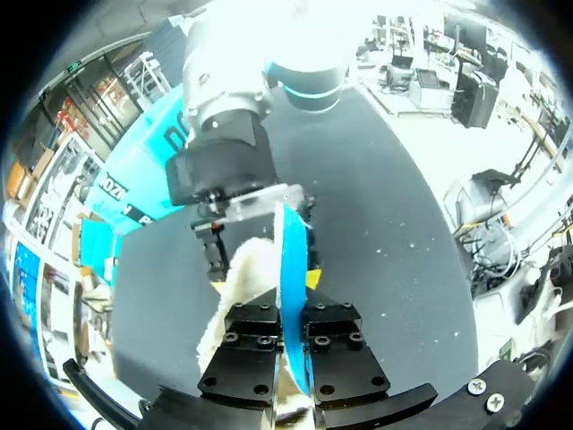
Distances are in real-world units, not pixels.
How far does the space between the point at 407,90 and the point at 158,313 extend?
242.5 cm

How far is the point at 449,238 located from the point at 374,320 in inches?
5.71

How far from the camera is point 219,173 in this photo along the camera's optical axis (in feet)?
0.402

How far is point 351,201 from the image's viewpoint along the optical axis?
243 mm

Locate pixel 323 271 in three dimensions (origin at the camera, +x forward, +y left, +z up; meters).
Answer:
(0.207, -0.036, -0.058)

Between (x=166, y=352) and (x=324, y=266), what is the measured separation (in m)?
0.274

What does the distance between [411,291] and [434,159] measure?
4.652 ft

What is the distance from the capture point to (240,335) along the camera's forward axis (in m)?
0.071

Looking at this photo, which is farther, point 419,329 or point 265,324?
point 419,329

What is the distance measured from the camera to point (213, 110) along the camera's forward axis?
0.144 meters

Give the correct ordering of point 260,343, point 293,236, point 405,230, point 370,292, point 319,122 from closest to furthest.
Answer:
point 260,343 < point 293,236 < point 370,292 < point 405,230 < point 319,122

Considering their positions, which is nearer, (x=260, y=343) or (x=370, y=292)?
(x=260, y=343)

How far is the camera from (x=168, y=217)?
31.5cm

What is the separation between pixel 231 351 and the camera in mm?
61

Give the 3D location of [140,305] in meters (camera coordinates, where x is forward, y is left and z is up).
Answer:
(0.234, 0.276, -0.155)

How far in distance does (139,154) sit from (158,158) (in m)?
0.035

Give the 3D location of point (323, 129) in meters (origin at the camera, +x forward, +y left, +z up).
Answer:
(0.331, -0.061, 0.174)

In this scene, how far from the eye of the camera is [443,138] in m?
1.152

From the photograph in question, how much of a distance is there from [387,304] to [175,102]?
19.23 inches

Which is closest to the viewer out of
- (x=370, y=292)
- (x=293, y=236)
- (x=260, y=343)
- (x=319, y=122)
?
(x=260, y=343)

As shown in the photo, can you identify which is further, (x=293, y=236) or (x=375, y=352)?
(x=375, y=352)

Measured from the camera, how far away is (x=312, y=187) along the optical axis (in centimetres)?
26.7

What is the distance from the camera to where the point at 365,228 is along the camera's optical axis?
0.721 ft
